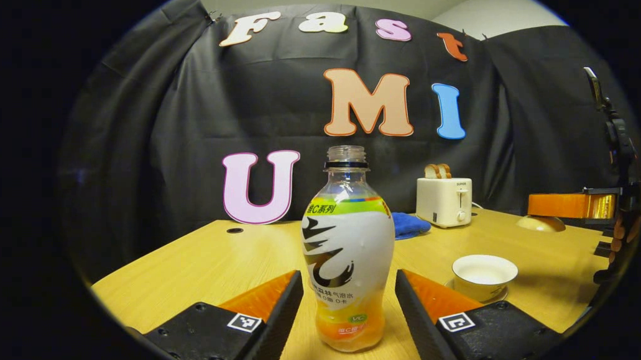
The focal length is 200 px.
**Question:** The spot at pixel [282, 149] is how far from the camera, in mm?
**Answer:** 692 mm

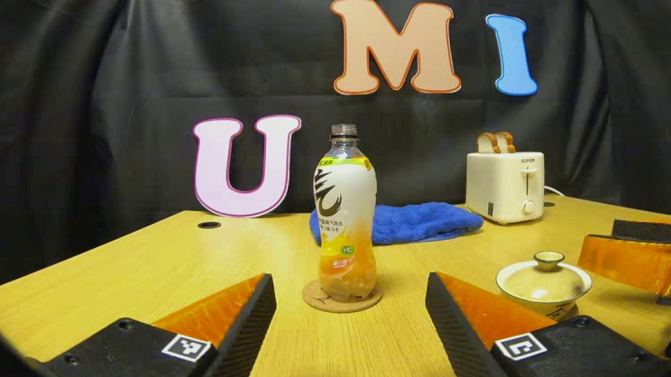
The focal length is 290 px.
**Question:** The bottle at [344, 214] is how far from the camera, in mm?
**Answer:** 265 mm

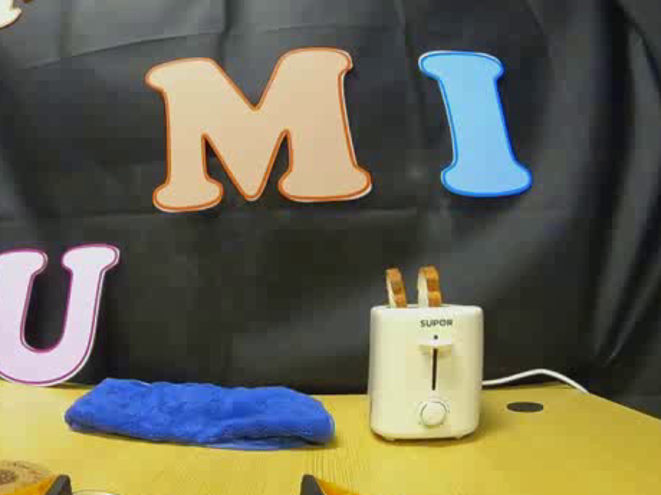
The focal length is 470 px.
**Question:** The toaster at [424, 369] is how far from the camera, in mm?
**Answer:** 484 mm

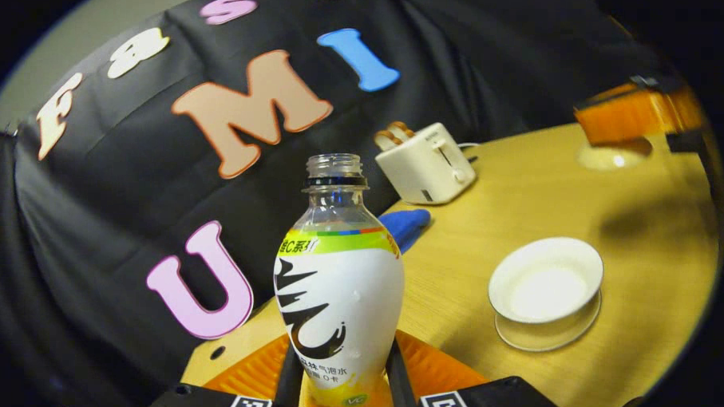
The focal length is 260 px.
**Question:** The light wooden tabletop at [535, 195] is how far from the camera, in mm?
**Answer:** 323 mm

